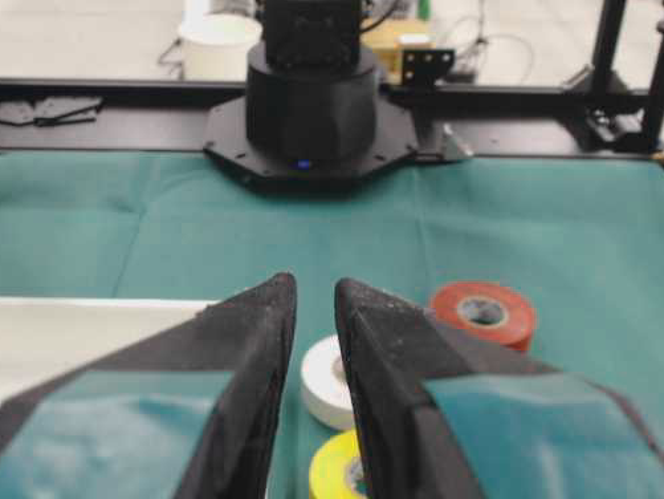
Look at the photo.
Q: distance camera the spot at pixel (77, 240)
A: 0.682 meters
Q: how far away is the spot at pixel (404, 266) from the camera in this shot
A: 0.669 meters
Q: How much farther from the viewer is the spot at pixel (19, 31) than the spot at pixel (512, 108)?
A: 2.203 meters
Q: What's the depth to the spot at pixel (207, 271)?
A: 0.650 meters
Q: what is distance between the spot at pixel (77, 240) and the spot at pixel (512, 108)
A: 0.511 meters
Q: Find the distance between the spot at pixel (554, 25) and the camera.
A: 3.234 meters
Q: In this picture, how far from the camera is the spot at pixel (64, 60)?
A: 2.905 meters
